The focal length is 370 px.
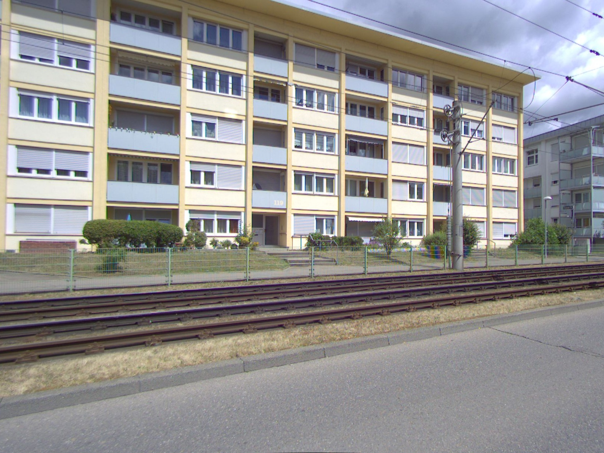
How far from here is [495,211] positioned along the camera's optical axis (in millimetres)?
30393

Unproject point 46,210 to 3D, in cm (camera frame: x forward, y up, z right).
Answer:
(1861, 76, -1236)

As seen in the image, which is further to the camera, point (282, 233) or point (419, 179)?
point (419, 179)

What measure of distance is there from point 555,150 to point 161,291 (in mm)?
46851

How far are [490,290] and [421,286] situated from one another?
182 centimetres

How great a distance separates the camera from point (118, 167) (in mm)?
20800

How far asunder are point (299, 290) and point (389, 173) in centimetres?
1788

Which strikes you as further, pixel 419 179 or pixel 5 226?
pixel 419 179

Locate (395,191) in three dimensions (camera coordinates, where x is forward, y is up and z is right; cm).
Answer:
(2660, 246, 677)

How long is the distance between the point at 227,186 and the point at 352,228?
929cm

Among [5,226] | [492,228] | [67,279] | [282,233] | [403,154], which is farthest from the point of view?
[492,228]

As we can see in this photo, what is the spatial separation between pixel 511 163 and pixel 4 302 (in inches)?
1356

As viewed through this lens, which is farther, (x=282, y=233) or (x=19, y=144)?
(x=282, y=233)

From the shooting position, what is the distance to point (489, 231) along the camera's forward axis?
98.1 feet

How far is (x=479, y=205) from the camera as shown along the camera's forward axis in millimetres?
29690

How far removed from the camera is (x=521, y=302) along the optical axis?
25.2 feet

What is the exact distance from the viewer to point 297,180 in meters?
24.1

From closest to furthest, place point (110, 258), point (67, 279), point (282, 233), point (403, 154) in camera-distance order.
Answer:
1. point (67, 279)
2. point (110, 258)
3. point (282, 233)
4. point (403, 154)

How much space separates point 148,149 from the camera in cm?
2016

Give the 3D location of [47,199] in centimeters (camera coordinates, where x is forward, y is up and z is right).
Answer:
(1867, 124, -1237)

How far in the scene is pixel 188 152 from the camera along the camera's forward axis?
21093 millimetres

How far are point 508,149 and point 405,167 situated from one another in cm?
1123

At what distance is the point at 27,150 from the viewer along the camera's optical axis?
18.3 meters
